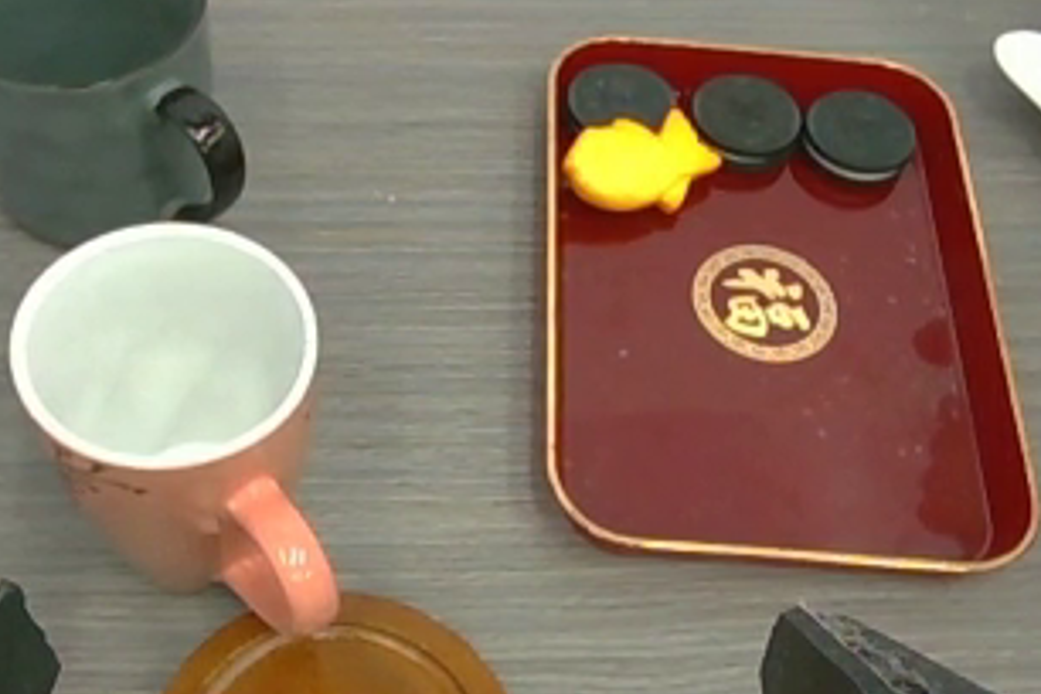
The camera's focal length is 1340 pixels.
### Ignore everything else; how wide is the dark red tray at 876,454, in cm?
The dark red tray at 876,454: about 16.7 centimeters.

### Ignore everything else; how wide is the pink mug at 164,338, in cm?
The pink mug at 164,338: about 6.8 centimeters.

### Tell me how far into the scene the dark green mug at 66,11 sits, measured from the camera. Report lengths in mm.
Close to 486 millimeters.

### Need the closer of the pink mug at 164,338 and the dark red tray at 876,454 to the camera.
Pretty sure it's the pink mug.

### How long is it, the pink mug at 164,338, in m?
I'd put the pink mug at 164,338 at 0.108 meters.

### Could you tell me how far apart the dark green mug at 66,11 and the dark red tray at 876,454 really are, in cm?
It's about 33.3 centimeters.

